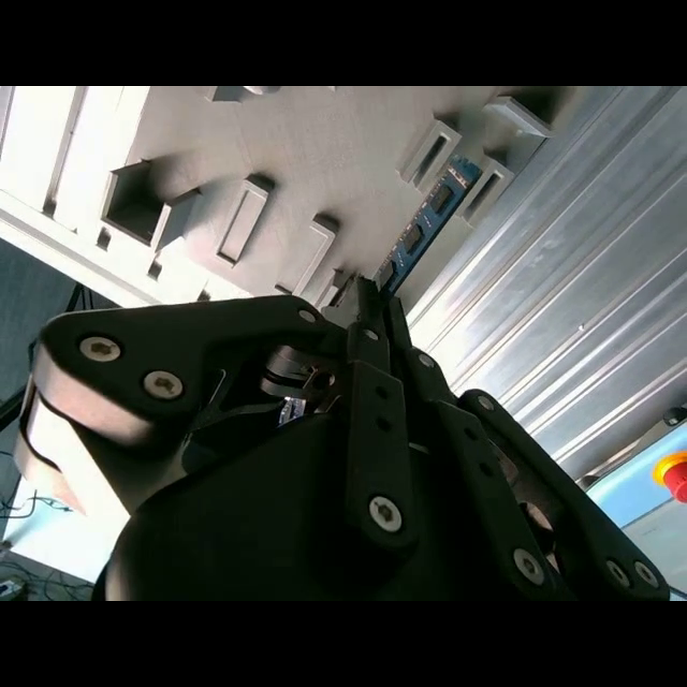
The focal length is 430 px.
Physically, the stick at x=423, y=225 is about 52 millimeters in length.
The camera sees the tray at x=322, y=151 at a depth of 251 millimeters.
